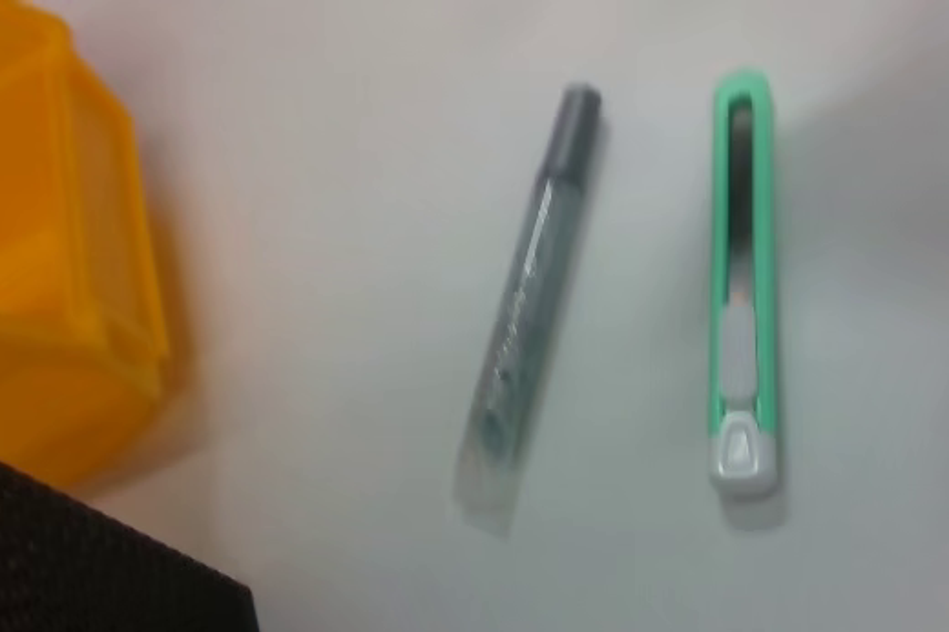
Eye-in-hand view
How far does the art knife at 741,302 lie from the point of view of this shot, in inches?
12.3
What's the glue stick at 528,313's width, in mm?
19
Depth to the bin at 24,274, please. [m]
0.435
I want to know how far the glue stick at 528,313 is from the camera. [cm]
33.9
